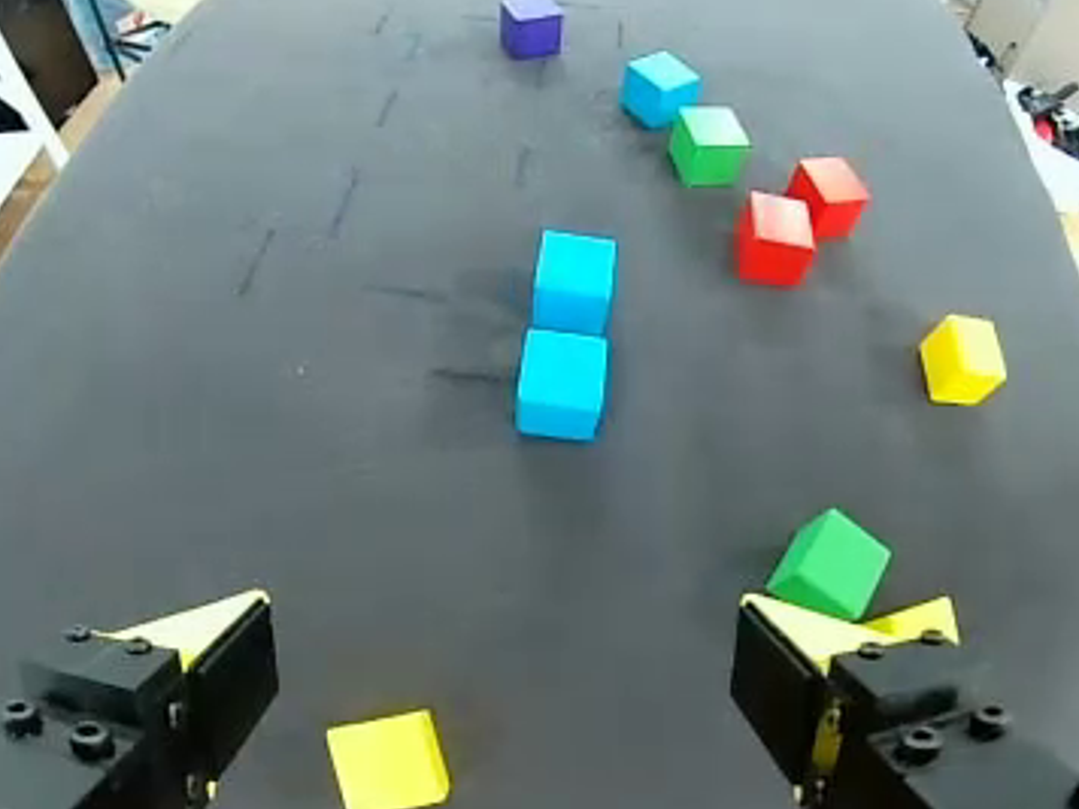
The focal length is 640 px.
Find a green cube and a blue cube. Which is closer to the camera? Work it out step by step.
Green cube: pixel (831, 562), depth ≈ 19.3 cm
Blue cube: pixel (565, 371), depth ≈ 22.8 cm
Comparison: 19.3 < 22.8
Answer: green cube
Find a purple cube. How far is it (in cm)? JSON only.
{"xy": [528, 16], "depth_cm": 34.0}
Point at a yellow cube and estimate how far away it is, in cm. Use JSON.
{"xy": [389, 759], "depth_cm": 16.5}
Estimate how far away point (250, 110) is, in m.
0.347
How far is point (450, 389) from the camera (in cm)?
25.8
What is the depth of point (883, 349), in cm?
26.8
